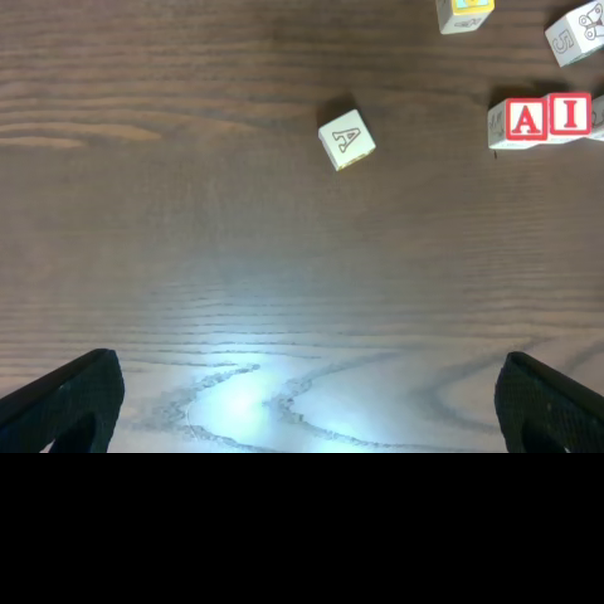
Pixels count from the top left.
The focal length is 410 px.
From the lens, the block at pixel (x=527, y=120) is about two hundred eighty-one millimetres away.
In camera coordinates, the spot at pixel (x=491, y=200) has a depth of three hundred twelve millimetres.
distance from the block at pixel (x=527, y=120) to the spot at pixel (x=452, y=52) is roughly seventy-nine millimetres
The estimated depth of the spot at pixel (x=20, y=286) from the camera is three hundred twenty millimetres.
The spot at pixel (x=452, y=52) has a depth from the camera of three hundred twelve millimetres.
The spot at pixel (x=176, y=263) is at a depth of three hundred seventeen millimetres.
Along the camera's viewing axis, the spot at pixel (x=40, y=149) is three hundred twenty millimetres out.
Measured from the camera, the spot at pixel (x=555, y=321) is three hundred eleven millimetres away.
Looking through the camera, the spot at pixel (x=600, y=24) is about two hundred eighty millimetres away.
